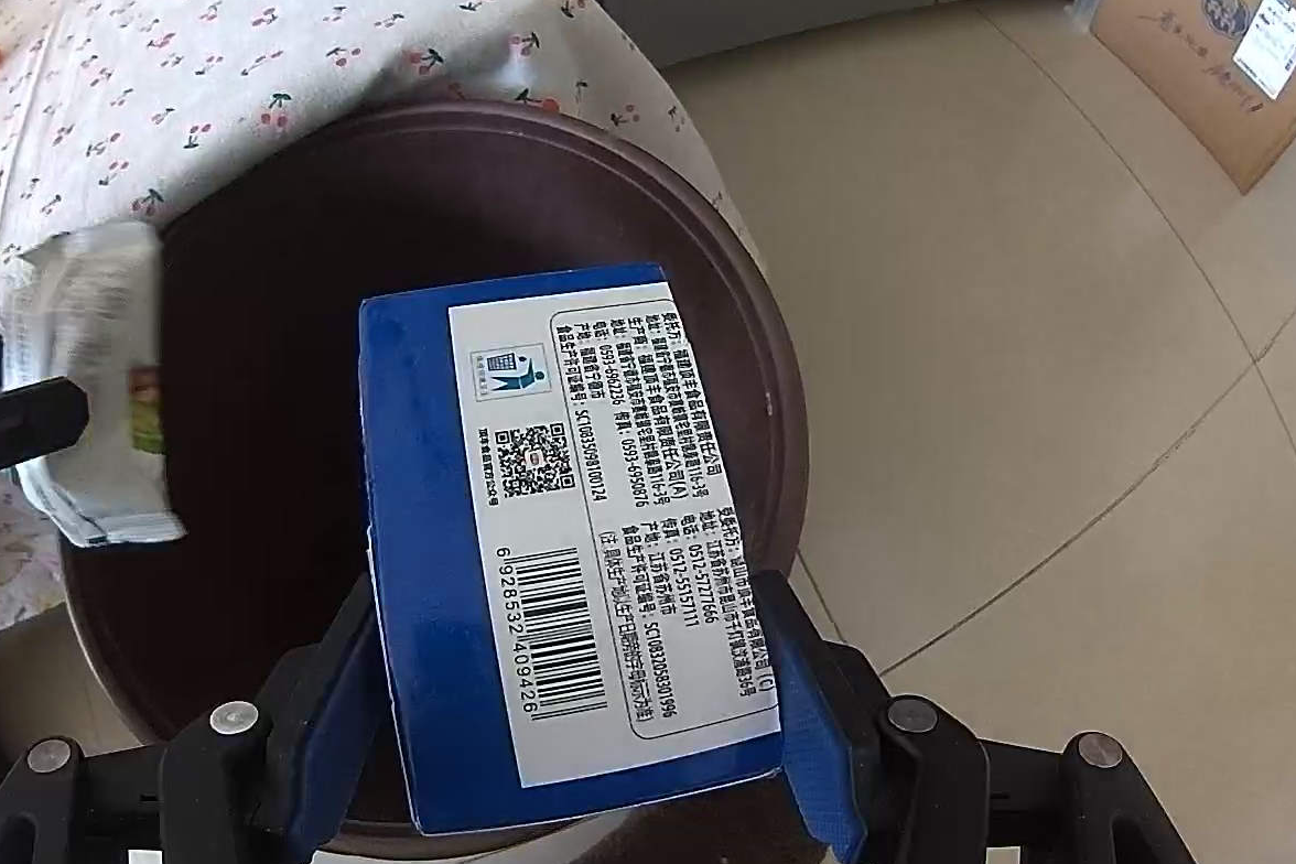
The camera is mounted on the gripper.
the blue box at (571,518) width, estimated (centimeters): 5.6
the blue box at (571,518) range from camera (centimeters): 10.0
